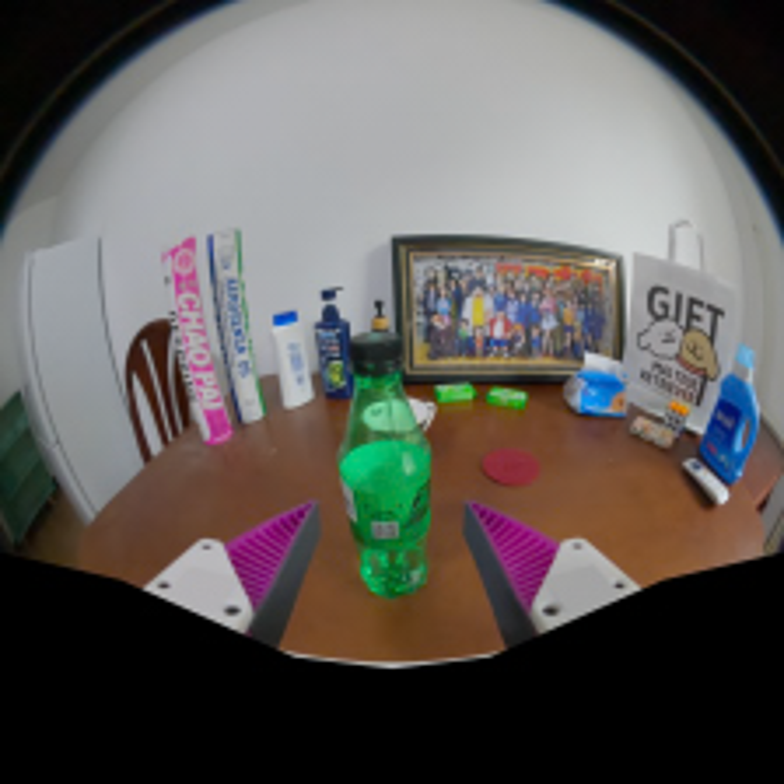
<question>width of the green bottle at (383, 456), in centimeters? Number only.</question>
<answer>5.5</answer>
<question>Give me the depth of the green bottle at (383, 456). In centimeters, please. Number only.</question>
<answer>18.1</answer>
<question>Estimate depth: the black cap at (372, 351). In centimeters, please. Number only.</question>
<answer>16.5</answer>
